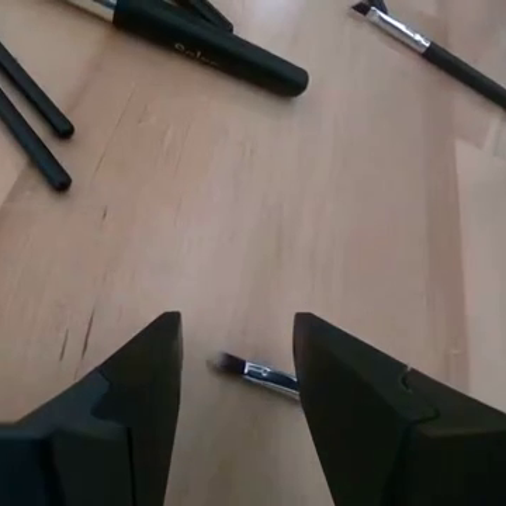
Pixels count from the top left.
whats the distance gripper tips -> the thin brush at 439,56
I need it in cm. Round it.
The separation between the fingertips and the thin brush at 439,56 measures 17 centimeters.
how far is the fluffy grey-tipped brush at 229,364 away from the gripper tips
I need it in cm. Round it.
From the end effector fingertips to the fluffy grey-tipped brush at 229,364 it is 1 centimeter.
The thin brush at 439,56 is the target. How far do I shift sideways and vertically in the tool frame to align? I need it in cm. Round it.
The alignment correction needed for the thin brush at 439,56 in the gripper frame is 9 centimeters to the right and 7 centimeters up.
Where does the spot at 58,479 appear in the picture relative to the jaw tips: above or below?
The spot at 58,479 appears below the jaw tips in the picture.
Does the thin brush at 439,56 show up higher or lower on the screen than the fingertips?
In the shot, the thin brush at 439,56 appears higher than the fingertips.
